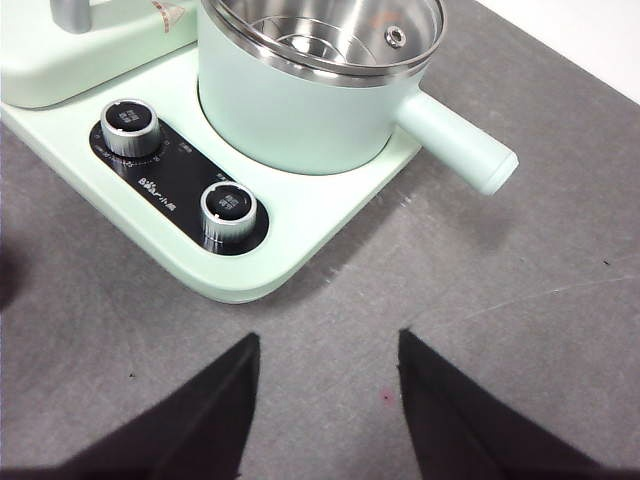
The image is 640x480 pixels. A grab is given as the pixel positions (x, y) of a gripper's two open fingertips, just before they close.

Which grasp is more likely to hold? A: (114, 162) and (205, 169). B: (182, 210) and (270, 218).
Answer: B

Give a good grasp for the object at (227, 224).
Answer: [[182, 211], [270, 224]]

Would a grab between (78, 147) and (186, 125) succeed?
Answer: No

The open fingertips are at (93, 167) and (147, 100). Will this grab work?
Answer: Yes

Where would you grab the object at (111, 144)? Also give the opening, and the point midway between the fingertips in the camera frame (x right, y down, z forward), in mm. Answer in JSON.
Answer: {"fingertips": [[88, 144], [170, 125]], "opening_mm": 51, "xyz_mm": [-127, -67, 293]}

